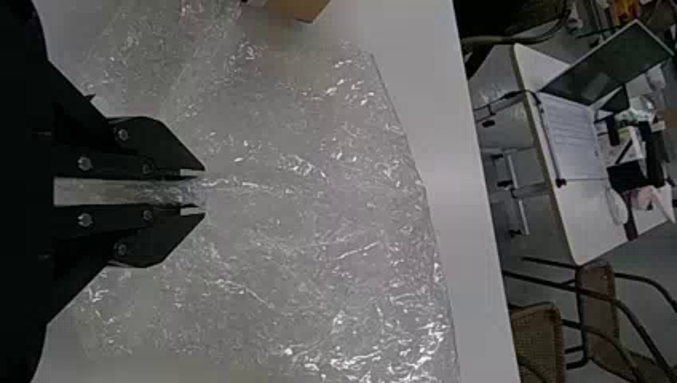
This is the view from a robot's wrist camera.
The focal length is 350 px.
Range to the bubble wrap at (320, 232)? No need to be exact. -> The camera is 289 millimetres from the bubble wrap at (320, 232).
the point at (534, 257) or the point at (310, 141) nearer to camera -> The point at (310, 141) is nearer.
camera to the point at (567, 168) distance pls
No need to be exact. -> Approximately 910 millimetres.
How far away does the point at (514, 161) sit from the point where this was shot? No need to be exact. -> The depth is 2186 millimetres.
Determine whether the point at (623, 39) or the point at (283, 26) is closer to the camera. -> The point at (283, 26) is closer to the camera.
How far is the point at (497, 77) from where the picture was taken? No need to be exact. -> It's roughly 2456 millimetres from the lens.
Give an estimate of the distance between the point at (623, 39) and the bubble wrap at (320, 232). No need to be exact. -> My estimate is 902 millimetres.
